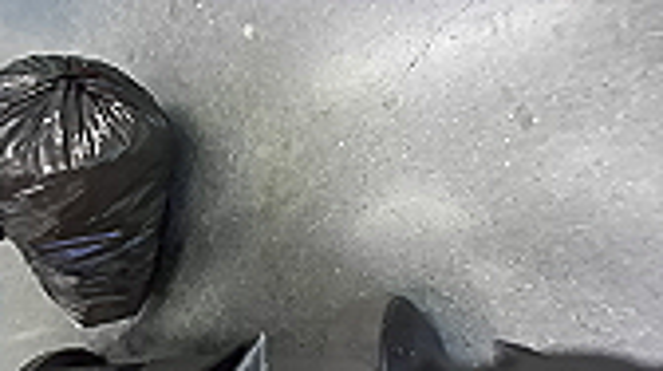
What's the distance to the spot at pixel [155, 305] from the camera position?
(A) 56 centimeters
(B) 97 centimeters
(A)
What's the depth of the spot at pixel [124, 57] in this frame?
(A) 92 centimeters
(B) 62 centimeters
(B)
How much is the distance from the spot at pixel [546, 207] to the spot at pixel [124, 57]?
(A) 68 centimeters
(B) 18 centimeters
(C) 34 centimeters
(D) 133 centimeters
(A)
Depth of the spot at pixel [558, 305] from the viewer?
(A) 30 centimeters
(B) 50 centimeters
(A)
